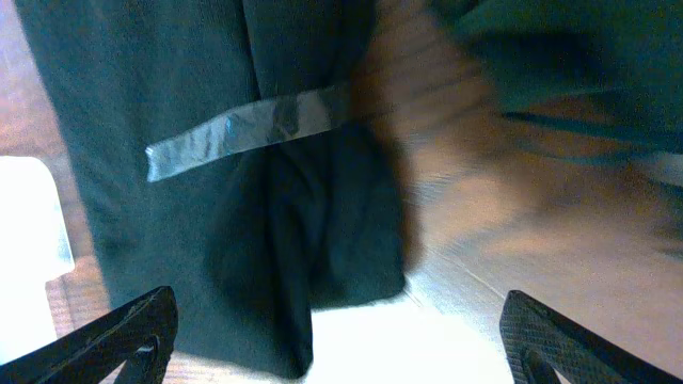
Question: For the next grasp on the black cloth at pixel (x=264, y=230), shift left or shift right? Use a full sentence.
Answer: Horizontally, the black cloth at pixel (x=264, y=230) is offset from the gripper to the left.

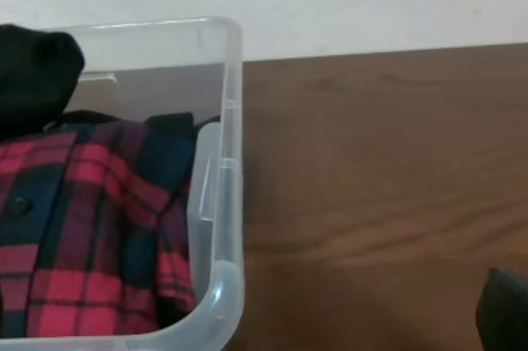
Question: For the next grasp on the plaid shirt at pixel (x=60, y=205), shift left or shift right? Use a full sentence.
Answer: Horizontally, the plaid shirt at pixel (x=60, y=205) is offset from the gripper to the left.

